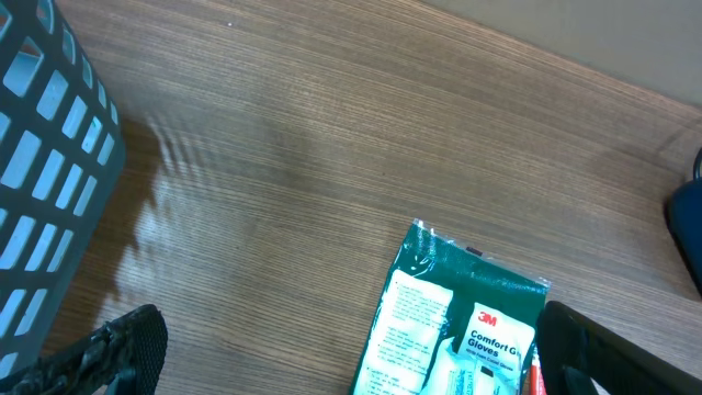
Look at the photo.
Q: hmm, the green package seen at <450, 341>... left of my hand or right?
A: Right.
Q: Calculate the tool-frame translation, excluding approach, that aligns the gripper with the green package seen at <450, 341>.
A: Right by 3.1 inches / down by 6.0 inches.
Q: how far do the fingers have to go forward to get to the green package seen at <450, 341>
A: Around 5.2 inches.
